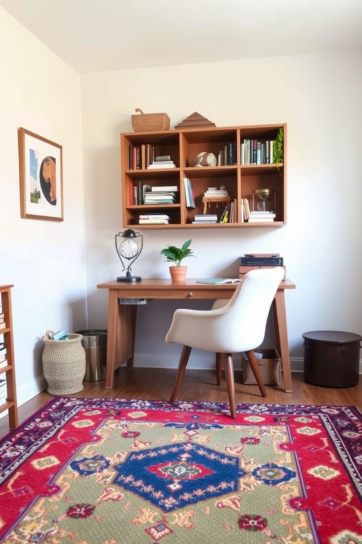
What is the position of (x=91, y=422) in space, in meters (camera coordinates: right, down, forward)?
(-0.51, 0.86, 2.50)

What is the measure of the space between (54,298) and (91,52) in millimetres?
1883

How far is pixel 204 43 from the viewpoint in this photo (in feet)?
10.7

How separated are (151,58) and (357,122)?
5.49 feet

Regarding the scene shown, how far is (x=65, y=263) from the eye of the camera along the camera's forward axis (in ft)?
11.5

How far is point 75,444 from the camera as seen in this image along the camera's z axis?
2221 mm

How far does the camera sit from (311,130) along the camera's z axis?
3.51 m

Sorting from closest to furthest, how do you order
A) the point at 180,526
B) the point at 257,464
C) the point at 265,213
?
the point at 180,526, the point at 257,464, the point at 265,213

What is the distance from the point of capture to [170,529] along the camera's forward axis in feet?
5.03

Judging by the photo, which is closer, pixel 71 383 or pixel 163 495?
pixel 163 495

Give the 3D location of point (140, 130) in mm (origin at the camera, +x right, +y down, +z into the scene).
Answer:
(-315, -1097, 3467)

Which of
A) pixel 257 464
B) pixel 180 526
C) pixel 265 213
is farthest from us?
pixel 265 213

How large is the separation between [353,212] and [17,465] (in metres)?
2.90

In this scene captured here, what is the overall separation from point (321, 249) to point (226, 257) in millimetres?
754

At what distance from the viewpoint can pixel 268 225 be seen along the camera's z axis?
3319mm

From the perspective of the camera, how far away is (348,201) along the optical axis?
349cm

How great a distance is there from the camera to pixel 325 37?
3.21 metres

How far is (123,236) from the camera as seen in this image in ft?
11.0

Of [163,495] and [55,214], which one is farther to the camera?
[55,214]

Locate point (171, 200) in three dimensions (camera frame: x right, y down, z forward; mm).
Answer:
(-72, -552, 3437)

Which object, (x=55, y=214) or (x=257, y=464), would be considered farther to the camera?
(x=55, y=214)

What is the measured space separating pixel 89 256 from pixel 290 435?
230 centimetres

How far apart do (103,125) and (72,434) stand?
8.42 feet
